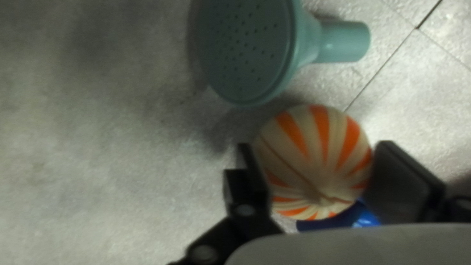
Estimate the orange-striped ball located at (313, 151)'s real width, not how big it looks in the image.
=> 42 mm
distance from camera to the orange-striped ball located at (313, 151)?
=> 125 mm
